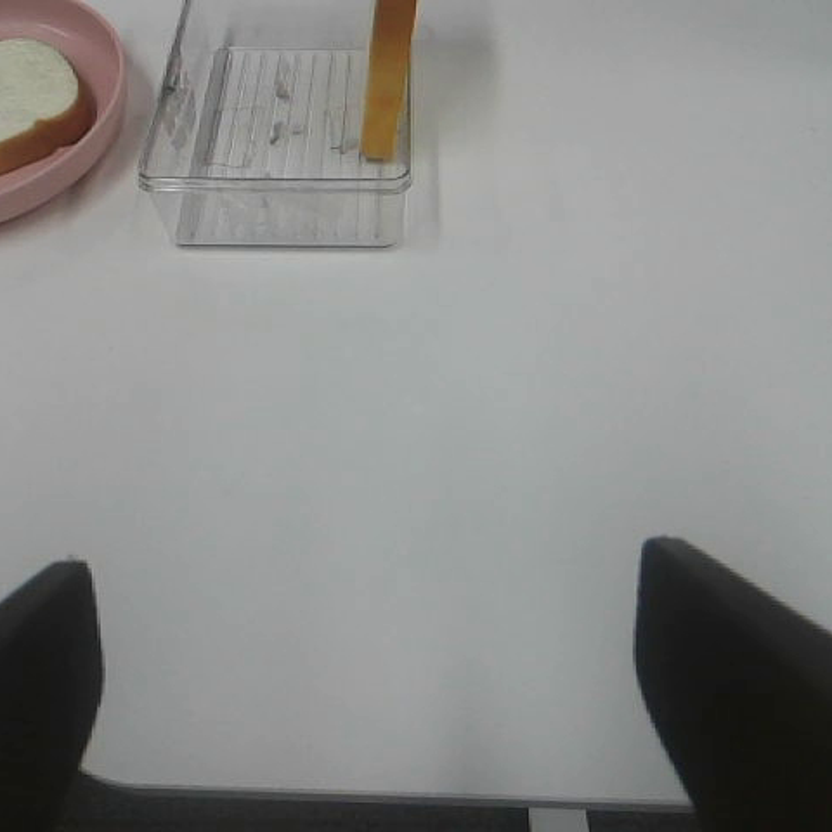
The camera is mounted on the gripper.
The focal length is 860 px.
1. If the gripper moves 28 cm in the direction it points, is it still short of the cheese at (392, 51), or not?
Yes.
2. Please check if the fingers are aligned to the cheese at (392, 51) within 4 cm.
No.
